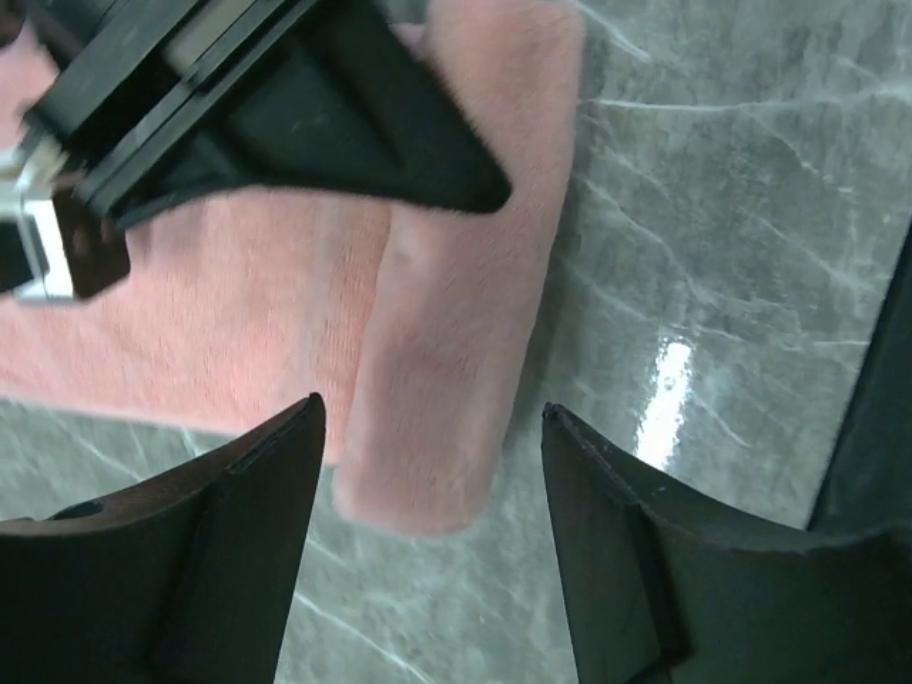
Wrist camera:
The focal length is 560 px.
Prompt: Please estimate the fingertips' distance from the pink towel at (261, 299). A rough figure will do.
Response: 14 centimeters from the fingertips.

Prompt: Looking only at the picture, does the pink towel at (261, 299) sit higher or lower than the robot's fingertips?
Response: In the picture, the pink towel at (261, 299) appears higher than the robot's fingertips.

